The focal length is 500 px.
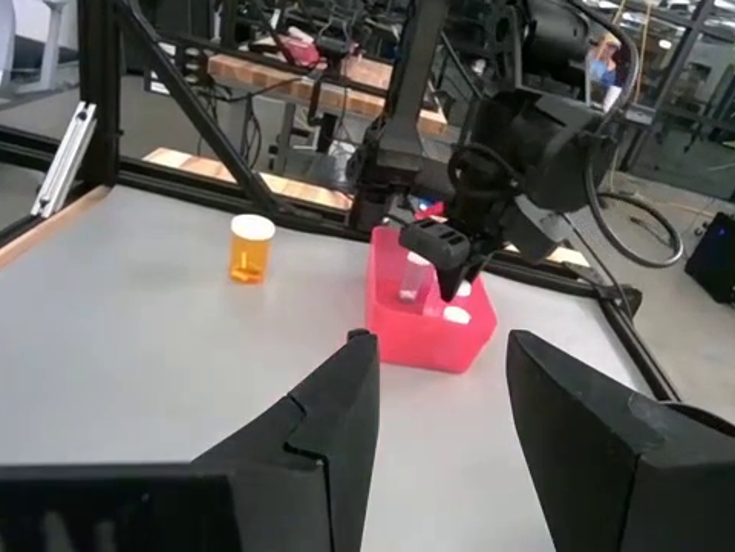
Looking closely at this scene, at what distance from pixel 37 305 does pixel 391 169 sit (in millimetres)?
400

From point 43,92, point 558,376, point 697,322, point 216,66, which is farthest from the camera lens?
point 697,322

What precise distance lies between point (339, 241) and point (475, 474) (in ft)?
1.279

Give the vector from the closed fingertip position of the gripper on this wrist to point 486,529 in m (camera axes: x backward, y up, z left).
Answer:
(-0.255, -0.170, -0.069)

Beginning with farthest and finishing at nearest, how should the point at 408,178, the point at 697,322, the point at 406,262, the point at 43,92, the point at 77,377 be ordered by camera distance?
the point at 697,322 > the point at 43,92 > the point at 408,178 > the point at 406,262 > the point at 77,377

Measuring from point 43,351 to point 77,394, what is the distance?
5.9 cm

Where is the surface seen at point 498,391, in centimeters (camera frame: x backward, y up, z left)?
(-50.1, -11.7, -13.4)

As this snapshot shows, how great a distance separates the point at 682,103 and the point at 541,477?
16.822 ft

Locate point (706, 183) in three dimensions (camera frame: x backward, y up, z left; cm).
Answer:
(-439.6, 86.5, -316.7)

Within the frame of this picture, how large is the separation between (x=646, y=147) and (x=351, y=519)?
514.4 cm

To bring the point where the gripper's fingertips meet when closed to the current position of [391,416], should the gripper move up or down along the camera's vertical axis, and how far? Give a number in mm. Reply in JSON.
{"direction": "down", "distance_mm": 106}

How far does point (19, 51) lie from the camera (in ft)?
7.336

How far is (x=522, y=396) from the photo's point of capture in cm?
9.3

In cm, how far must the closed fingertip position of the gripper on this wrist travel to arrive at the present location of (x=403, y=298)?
49.5

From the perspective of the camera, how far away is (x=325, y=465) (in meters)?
0.062

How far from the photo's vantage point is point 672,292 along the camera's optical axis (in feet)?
9.343

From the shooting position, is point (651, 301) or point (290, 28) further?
point (651, 301)

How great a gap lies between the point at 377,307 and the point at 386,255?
0.161m

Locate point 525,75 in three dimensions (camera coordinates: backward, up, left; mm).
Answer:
(-377, 155, -123)

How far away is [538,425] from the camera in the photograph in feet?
0.281

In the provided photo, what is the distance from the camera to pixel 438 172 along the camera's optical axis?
649 millimetres

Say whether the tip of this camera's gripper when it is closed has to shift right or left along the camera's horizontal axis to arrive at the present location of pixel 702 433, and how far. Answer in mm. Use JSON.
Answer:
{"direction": "right", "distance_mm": 24}

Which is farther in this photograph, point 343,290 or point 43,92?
point 43,92

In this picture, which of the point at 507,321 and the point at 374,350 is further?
the point at 507,321

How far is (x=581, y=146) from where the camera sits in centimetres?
33.6

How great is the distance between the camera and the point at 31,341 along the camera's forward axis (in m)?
0.429

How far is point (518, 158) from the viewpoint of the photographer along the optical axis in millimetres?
373
